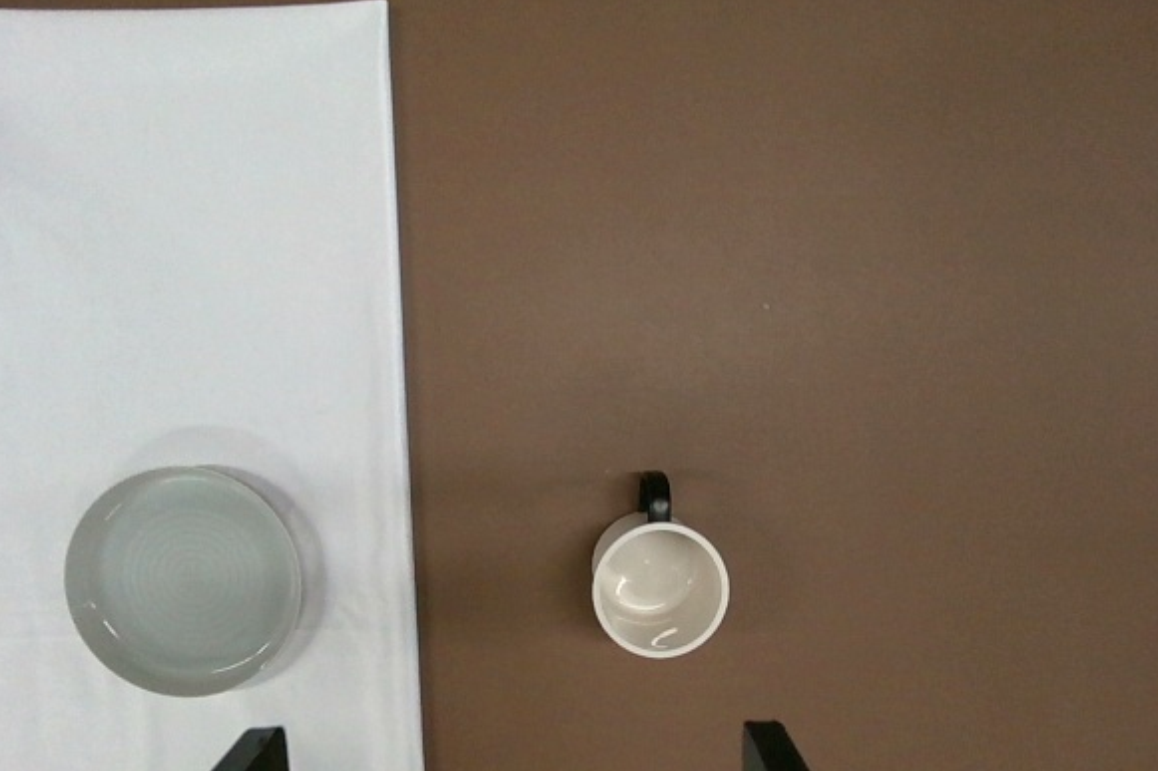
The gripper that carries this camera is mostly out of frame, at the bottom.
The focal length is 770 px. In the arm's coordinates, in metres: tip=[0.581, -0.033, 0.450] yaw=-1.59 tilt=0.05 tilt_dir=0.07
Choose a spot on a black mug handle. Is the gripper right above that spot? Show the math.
Black mug handle: at (652, 495)
Spot straight below the gripper: (550, 493)
Error right in the picture ≈ 0.077 m
Error up in the picture ≈ 0.001 m
Picture right, in the arm's axes = (cos(yaw), sin(yaw)) = (cos(-1.59), sin(-1.59)) = (-0.019, -1.000)
Picture up, in the arm's axes = (-sin(yaw), cos(yaw)) = (1.000, -0.019)
Move = error right × picture right + error up × picture up = 0.077 × (-0.019, -1.000) + 0.001 × (1.000, -0.019) = (0.000, -0.077) m
Goal = tip + move = (0.581, -0.033) + (0.000, -0.077) = (0.581, -0.110) m
Length of the move = √(0.000² + (-0.077)²) = 0.077 m
Lined up (within 0.02 m)? 0.077 ≥ 0.02, so no
